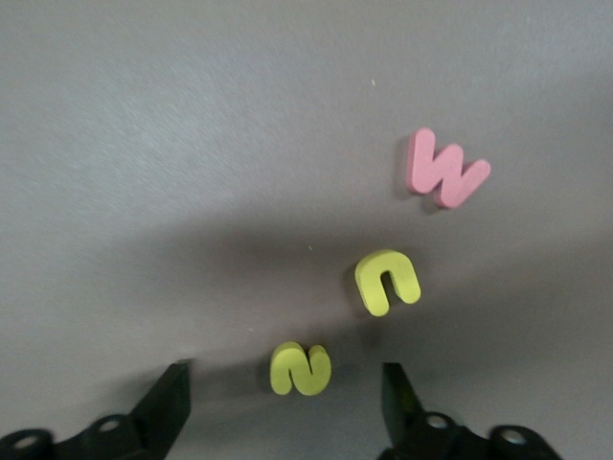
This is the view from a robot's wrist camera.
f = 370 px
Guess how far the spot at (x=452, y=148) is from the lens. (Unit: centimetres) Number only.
14.9
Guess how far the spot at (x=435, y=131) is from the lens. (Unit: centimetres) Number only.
15.5
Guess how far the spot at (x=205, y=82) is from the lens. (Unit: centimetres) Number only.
14.0
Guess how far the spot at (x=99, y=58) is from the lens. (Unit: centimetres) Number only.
13.4
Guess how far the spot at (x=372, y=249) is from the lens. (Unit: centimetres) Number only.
15.6
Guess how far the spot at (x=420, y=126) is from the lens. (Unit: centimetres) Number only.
15.4
